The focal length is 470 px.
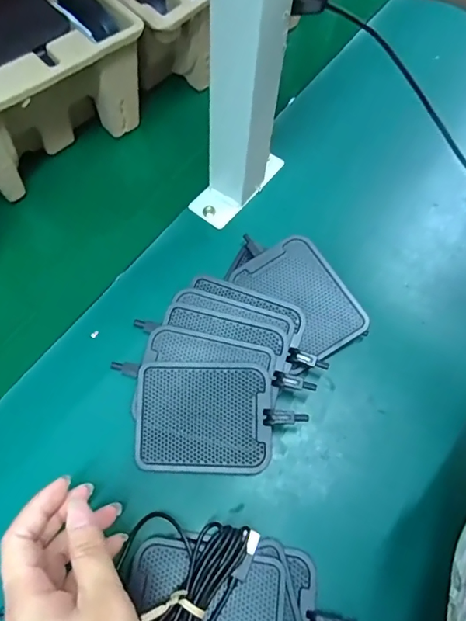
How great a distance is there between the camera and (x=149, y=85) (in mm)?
498

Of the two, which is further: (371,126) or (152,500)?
(371,126)

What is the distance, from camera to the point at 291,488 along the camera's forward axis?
1.113ft

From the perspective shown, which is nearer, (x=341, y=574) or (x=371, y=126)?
(x=341, y=574)

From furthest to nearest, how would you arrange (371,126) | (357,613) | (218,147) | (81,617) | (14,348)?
1. (371,126)
2. (14,348)
3. (218,147)
4. (357,613)
5. (81,617)

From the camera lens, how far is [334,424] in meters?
0.360

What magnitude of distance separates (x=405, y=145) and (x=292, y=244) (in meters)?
0.179

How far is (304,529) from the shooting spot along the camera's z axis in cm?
32.7

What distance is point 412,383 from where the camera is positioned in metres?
0.384

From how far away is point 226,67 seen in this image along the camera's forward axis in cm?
33.0

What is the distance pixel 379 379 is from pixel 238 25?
0.276 metres

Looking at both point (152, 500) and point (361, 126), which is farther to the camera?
point (361, 126)

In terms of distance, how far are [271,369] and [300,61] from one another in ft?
1.471

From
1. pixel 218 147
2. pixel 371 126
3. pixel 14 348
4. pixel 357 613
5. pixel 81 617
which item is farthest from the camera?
pixel 371 126

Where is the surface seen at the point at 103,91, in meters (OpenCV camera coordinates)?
(-0.119, -0.199, 0.422)

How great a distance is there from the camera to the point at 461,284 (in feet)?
1.393

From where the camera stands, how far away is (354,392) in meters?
0.377

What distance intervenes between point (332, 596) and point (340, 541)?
0.034 metres

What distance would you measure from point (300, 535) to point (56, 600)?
17.2 centimetres

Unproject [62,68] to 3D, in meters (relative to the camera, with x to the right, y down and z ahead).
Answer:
(-0.136, -0.191, 0.365)

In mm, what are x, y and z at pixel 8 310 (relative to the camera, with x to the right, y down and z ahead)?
(-220, 1, 438)

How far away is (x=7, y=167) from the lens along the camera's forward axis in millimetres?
399

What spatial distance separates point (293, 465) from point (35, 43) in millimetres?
397
